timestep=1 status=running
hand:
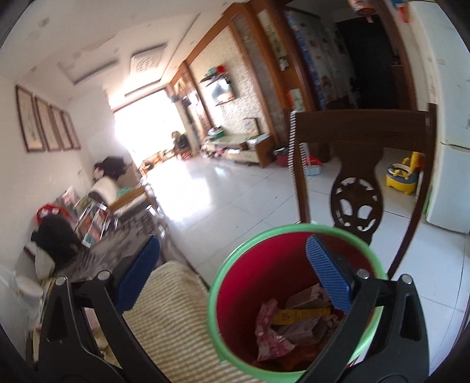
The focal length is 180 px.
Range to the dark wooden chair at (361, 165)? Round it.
0.3 m
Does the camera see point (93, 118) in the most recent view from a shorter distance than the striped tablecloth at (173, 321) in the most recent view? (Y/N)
N
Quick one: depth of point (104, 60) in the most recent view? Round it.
1.7 m
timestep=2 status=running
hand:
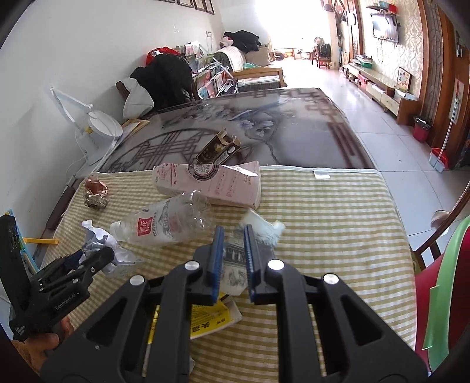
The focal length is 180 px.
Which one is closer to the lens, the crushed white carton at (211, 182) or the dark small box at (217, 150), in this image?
the crushed white carton
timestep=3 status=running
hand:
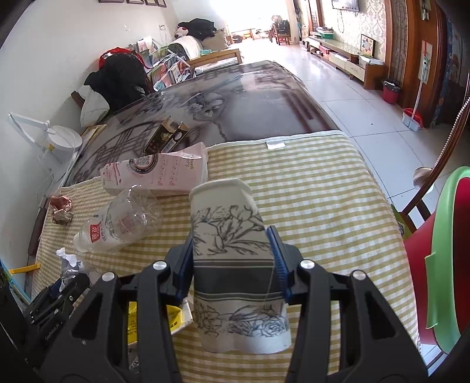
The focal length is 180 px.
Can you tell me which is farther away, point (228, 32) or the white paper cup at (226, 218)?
point (228, 32)
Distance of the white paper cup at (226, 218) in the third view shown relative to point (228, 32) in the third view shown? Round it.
3.8 m
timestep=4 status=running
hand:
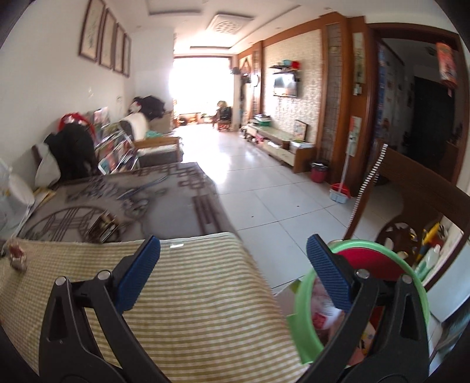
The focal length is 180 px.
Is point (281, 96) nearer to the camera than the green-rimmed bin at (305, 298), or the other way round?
the green-rimmed bin at (305, 298)
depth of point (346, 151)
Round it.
1.9 m
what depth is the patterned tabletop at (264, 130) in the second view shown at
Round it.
0.4 m
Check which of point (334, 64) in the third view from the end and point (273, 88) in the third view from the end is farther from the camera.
point (334, 64) in the third view from the end
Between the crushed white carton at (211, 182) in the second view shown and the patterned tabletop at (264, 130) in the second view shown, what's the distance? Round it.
0.2 m
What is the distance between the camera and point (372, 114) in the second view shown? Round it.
1.7 m
